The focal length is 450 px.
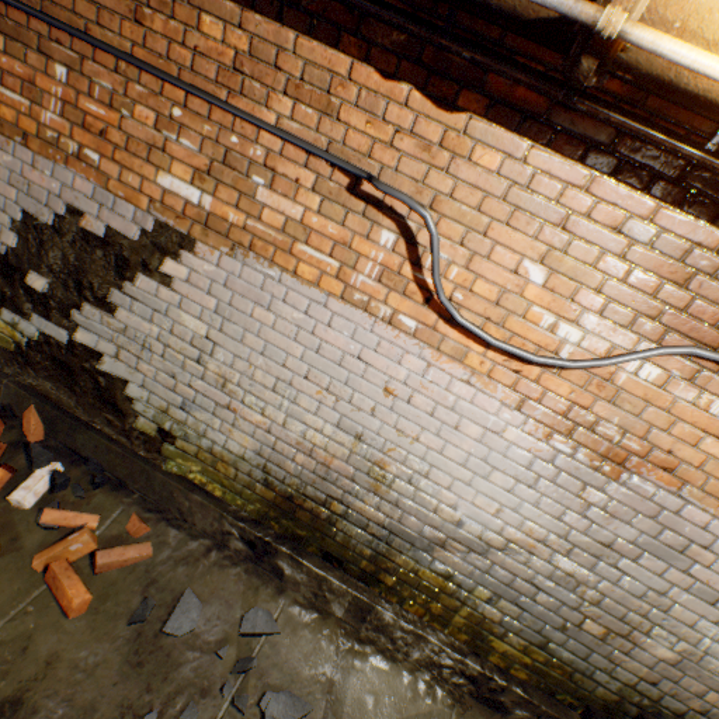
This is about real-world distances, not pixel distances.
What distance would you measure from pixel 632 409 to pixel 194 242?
2.65 meters

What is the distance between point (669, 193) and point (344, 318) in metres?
1.66

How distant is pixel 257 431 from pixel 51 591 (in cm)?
146

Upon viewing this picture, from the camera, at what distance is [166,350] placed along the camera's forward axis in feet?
9.85

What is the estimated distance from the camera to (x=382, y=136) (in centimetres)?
226

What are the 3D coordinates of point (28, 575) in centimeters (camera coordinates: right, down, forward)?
(-194, 126, 267)

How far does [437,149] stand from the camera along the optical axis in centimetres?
220

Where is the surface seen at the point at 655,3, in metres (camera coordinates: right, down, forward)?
(0.75, -0.91, 1.14)

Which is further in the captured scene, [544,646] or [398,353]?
[544,646]

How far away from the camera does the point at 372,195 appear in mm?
2385

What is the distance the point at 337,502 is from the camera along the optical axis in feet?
9.61

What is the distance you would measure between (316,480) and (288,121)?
2.12 metres

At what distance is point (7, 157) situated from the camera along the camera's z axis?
297 cm

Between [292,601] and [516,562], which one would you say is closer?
[516,562]

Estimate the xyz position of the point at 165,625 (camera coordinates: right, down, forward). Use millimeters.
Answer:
(-1156, 1581, 2685)

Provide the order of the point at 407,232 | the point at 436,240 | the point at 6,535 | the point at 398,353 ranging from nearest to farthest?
the point at 436,240
the point at 407,232
the point at 398,353
the point at 6,535

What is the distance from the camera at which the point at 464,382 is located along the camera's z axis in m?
2.53

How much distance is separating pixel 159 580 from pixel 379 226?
2.55 meters

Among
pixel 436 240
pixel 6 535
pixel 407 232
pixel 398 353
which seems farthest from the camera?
pixel 6 535

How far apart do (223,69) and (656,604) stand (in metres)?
3.81

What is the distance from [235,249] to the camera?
106 inches

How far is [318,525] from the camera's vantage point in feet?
9.87
